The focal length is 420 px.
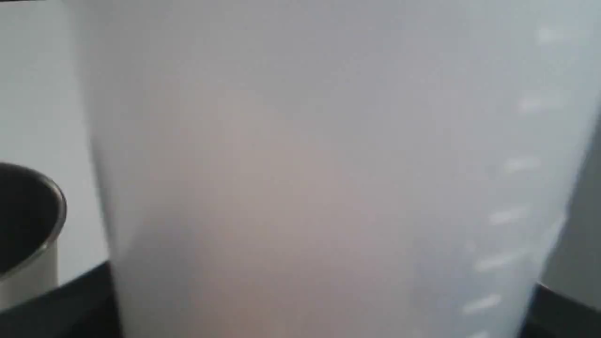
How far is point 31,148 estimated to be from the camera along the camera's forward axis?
416 mm

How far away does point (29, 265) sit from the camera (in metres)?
0.174

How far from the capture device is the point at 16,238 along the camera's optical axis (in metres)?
0.214

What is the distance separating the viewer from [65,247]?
330 millimetres

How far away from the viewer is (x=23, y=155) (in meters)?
0.405

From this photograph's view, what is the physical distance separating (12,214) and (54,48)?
0.465m

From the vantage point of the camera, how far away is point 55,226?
0.628ft

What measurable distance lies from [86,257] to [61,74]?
1.011 ft

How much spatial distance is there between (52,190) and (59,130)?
297 mm

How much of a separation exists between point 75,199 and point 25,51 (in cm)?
31.2

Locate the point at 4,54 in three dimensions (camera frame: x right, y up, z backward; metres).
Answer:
(-0.385, 0.135, -0.546)

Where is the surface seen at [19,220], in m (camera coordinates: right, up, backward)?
(-0.139, -0.031, -0.209)

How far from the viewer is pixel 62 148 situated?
42.7 cm

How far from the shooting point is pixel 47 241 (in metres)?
0.186

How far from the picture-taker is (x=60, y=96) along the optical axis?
494mm

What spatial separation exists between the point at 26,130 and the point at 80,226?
0.156m

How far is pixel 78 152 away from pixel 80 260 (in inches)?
5.73

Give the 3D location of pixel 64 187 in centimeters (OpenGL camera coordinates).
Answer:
(-21.5, -2.6, -38.4)
